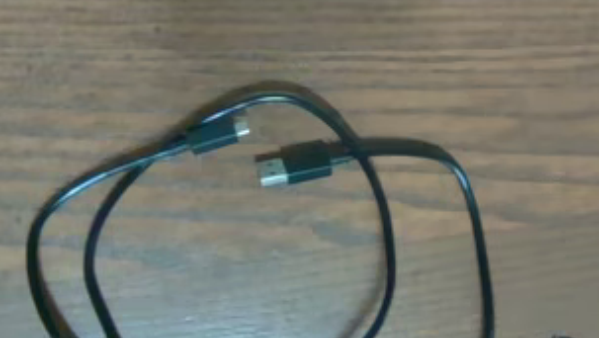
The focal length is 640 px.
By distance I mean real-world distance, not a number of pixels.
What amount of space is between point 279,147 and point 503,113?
0.115 meters

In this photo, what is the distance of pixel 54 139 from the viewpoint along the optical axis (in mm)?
289

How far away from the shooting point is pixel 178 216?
0.295 meters

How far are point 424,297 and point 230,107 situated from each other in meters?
0.130

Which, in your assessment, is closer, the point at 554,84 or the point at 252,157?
the point at 252,157

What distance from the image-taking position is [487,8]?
12.70 inches

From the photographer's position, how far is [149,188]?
0.964ft

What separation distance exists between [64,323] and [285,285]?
0.325ft

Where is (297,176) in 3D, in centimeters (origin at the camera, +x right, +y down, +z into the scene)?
(0.0, 0.4, 30.2)

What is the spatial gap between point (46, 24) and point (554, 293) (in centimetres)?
27.6

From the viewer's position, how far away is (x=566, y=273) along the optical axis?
323 millimetres

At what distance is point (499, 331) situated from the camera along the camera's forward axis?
31.6 cm

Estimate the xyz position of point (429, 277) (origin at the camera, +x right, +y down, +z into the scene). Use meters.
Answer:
(0.064, 0.053, 0.312)

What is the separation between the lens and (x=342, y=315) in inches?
12.01

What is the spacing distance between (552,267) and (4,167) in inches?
10.43

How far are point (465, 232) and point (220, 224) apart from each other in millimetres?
120

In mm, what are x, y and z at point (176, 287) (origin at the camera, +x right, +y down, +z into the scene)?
(-55, 53, 294)

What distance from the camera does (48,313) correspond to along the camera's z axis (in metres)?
0.285

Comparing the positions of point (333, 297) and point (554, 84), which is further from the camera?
point (554, 84)

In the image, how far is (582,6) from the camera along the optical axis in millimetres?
331

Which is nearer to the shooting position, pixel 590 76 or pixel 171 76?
pixel 171 76
